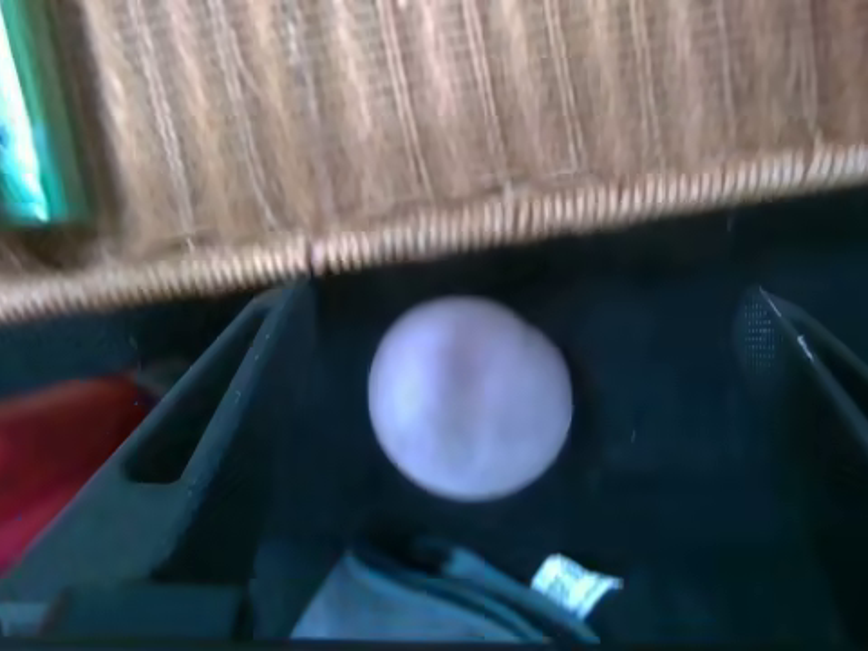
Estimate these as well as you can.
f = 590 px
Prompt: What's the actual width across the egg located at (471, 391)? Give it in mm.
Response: about 66 millimetres

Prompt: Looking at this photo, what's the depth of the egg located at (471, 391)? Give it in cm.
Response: about 17.8 centimetres

